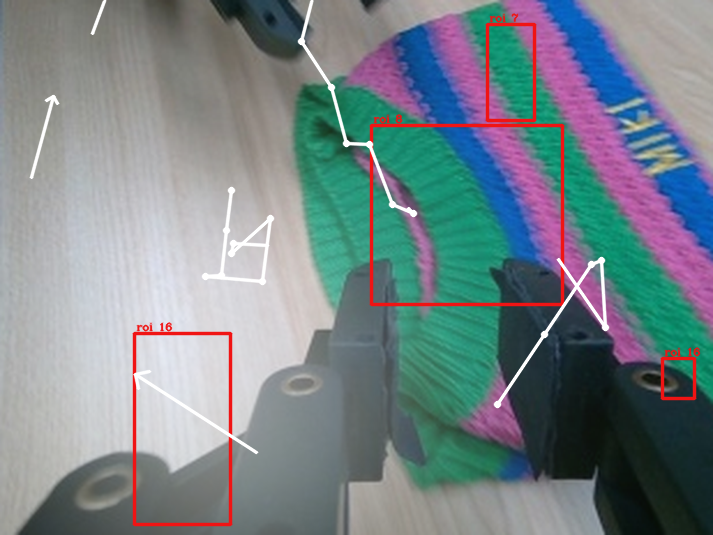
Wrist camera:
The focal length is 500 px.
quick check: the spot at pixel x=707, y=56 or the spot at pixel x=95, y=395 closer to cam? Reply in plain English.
In the depth comparison of the spot at pixel x=707, y=56 and the spot at pixel x=95, y=395, the closer one is the spot at pixel x=95, y=395.

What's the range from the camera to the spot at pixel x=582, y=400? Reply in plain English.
The distance from the camera to the spot at pixel x=582, y=400 comes out to 0.068m.

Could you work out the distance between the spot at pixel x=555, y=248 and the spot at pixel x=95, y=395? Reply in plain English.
As the crow flies, the spot at pixel x=555, y=248 to the spot at pixel x=95, y=395 is 0.143m.

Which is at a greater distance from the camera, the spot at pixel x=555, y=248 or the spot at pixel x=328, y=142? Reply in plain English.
Of the spot at pixel x=555, y=248 and the spot at pixel x=328, y=142, the one farther from the camera is the spot at pixel x=328, y=142.

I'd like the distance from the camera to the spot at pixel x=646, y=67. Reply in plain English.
The z-distance from the camera to the spot at pixel x=646, y=67 is 0.211m.

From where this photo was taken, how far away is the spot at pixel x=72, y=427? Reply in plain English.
The photo places the spot at pixel x=72, y=427 at a depth of 0.145m.

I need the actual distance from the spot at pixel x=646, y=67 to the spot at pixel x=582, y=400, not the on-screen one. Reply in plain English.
The distance from the spot at pixel x=646, y=67 to the spot at pixel x=582, y=400 is 0.204m.

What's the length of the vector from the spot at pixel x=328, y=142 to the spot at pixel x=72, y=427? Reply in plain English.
The segment joining the spot at pixel x=328, y=142 and the spot at pixel x=72, y=427 has a length of 0.119m.

